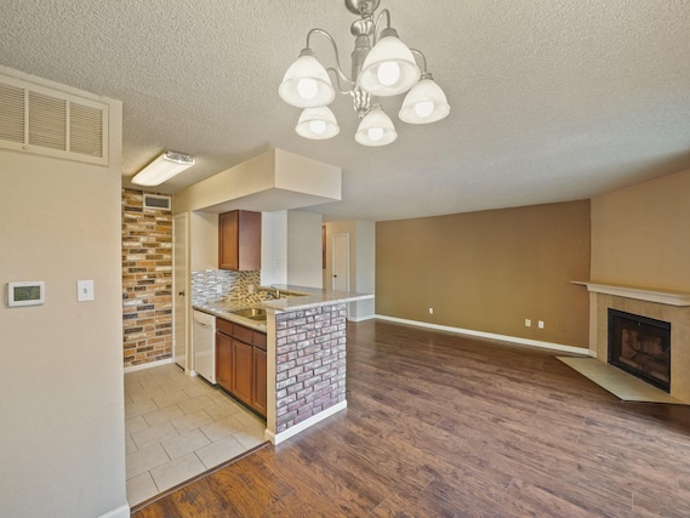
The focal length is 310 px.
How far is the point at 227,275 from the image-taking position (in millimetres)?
4190

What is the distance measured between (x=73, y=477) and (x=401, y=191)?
3.93 meters

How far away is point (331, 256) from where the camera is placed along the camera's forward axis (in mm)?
7678

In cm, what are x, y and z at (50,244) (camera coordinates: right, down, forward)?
(-153, -7, 156)

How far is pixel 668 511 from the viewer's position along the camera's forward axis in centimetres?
188

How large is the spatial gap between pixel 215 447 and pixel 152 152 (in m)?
2.49

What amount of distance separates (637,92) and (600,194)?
11.1 ft

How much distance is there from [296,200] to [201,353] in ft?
7.28

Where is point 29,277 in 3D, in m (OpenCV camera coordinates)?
(-1.58, 0.09, 1.50)

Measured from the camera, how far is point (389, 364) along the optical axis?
437 cm

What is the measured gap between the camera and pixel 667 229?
350cm

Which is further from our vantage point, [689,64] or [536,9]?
[689,64]

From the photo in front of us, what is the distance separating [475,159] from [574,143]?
71cm

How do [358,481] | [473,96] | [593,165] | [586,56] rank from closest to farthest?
[586,56], [473,96], [358,481], [593,165]

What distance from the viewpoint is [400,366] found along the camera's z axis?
4.28 metres

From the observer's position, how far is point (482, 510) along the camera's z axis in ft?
6.15

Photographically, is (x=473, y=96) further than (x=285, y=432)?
No

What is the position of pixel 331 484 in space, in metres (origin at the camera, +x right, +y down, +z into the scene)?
(-0.09, 1.51, 2.05)

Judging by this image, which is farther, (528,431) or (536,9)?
(528,431)

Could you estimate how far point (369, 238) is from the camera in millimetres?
7336

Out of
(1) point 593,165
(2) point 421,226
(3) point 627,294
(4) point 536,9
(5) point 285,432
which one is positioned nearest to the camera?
(4) point 536,9

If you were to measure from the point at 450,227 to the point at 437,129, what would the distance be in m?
4.31

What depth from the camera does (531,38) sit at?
127 centimetres
